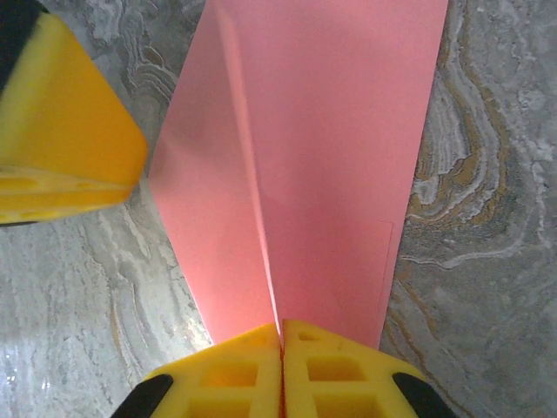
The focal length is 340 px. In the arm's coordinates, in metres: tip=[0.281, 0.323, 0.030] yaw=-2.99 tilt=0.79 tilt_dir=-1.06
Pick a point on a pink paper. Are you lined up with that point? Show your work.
Pink paper: at (314, 157)
Going straight down, the gripper lands at: (296, 335)
Gap right in the picture ≈ 0.010 m
Gap up in the picture ≈ 0.056 m
Picture right, in the arm's axes = (cos(yaw), sin(yaw)) = (cos(-2.99), sin(-2.99)) = (-0.989, -0.151)
Picture up, in the arm's axes = (-sin(yaw), cos(yaw)) = (0.151, -0.989)
Move = gap right × picture right + gap up × picture up = 0.010 × (-0.989, -0.151) + 0.056 × (0.151, -0.989) = (-0.001, -0.057) m
New position = tip + move = (0.281, 0.323) + (-0.001, -0.057) = (0.280, 0.266) m
Distance to move = √((-0.001)² + (-0.057)²) = 0.057 m
Lined up (within 0.02 m)? 0.057 ≥ 0.02, so no
